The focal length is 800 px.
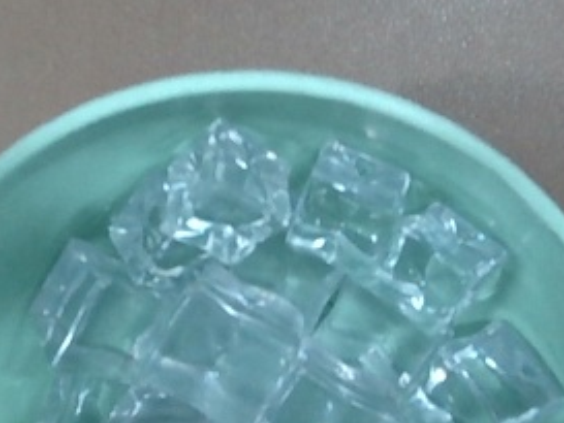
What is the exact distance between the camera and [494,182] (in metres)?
0.13

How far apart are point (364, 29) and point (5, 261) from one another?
0.288 ft

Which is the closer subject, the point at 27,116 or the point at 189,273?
the point at 189,273

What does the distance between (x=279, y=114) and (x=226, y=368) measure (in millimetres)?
50

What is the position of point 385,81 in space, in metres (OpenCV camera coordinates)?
(0.023, -0.029, 0.177)

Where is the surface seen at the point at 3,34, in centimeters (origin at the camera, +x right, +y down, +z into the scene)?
(-6.1, -3.9, 18.3)

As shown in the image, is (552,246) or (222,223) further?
(222,223)

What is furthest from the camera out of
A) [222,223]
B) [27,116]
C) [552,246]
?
[27,116]

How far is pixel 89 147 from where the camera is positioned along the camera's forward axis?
138 mm

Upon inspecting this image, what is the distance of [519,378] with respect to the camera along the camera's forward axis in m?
0.15

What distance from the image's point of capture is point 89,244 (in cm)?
16.1

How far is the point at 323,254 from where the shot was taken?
150 mm

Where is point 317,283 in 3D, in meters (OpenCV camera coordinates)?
(0.007, 0.014, 0.152)

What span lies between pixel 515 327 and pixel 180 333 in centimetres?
6.4

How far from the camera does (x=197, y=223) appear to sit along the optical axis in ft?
0.50

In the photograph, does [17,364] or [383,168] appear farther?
[17,364]

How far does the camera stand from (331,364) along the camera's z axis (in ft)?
0.50

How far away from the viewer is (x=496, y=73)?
6.84 inches

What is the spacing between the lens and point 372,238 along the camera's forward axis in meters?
0.15

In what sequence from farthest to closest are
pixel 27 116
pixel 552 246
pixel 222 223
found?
pixel 27 116, pixel 222 223, pixel 552 246

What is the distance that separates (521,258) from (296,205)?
0.139ft

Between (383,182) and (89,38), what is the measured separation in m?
0.08

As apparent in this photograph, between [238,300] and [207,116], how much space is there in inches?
1.40
